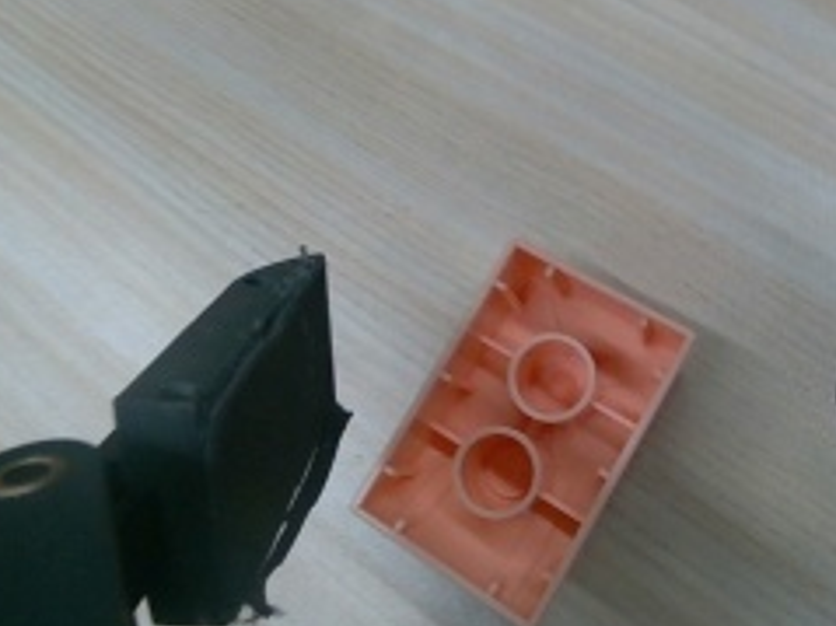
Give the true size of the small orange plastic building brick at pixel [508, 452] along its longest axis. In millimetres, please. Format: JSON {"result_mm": 47}
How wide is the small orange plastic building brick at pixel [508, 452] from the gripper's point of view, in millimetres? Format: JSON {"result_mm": 31}
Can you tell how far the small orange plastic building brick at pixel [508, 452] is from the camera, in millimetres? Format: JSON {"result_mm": 115}
